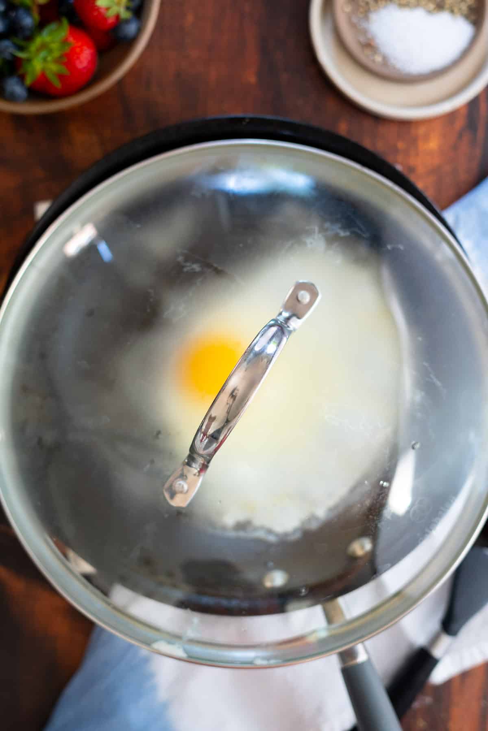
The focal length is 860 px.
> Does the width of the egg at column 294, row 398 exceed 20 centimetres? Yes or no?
no
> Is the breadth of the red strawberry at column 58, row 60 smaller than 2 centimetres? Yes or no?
no
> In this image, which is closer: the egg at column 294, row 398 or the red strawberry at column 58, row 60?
egg
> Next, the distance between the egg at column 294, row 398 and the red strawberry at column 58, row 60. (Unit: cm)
22.2
